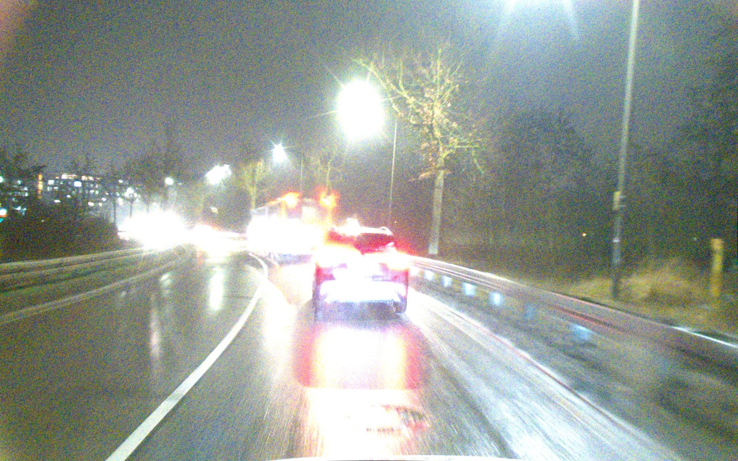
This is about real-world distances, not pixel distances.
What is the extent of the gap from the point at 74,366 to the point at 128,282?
1085 centimetres

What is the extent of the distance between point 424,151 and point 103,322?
1205cm

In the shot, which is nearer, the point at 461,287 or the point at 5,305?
the point at 5,305

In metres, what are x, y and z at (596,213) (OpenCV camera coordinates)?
(12.80, -0.72, 35.82)

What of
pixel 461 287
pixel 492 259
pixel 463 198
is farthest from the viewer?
pixel 463 198

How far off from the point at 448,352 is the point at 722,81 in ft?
73.0

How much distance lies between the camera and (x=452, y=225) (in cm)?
3217

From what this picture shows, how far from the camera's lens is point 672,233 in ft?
71.6

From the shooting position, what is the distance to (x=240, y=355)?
7.60 meters

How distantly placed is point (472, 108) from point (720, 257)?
11373mm

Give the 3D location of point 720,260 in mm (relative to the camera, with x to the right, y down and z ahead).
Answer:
(6428, 593, 11542)

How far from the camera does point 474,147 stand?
63.8ft

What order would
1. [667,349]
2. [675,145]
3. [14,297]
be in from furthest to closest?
[675,145], [14,297], [667,349]

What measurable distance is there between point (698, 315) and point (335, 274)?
7.04m

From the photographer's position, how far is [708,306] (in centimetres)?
1191

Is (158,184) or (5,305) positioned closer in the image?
(5,305)

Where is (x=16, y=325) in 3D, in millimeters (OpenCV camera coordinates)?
(-5508, 1446, 9527)

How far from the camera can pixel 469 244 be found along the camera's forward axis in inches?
1217

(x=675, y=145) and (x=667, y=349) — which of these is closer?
(x=667, y=349)

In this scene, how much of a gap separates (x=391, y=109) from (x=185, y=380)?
48.5ft

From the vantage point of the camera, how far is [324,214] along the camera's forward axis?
94.4ft

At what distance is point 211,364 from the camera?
7.03 m

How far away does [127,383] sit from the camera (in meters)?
6.11
